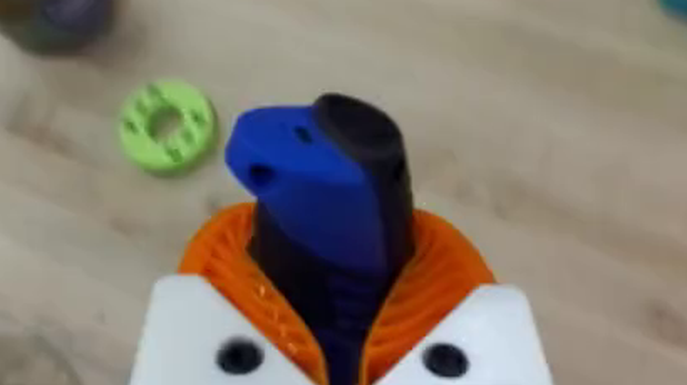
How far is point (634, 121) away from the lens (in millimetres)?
538

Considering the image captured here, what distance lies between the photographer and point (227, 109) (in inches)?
22.93

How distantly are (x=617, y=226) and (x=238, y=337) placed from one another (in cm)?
45.6

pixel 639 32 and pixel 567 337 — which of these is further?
pixel 639 32

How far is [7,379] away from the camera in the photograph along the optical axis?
1.696 feet

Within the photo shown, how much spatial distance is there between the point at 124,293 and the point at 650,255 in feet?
1.45

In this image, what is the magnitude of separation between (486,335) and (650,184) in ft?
1.48

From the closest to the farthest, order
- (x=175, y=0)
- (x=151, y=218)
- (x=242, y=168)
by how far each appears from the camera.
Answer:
(x=242, y=168), (x=151, y=218), (x=175, y=0)

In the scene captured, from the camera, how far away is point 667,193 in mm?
515

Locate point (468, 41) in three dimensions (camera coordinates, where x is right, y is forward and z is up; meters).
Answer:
(0.117, 0.580, 0.142)

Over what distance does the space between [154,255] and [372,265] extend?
0.42 meters

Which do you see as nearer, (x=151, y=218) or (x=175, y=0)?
(x=151, y=218)

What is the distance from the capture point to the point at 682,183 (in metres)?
0.52

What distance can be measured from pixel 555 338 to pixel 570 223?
9.7cm

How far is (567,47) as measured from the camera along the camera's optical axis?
1.859 ft

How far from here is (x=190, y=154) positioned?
0.55m

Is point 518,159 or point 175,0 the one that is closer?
point 518,159

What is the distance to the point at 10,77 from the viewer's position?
2.048 ft

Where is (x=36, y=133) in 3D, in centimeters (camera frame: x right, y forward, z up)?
(-30.4, 59.7, 5.9)

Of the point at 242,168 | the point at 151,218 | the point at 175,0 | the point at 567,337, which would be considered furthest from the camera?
the point at 175,0

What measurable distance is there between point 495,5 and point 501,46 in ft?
0.14

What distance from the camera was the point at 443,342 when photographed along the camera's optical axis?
13.0 cm

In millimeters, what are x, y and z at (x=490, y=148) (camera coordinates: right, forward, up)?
(129, 544, 39)
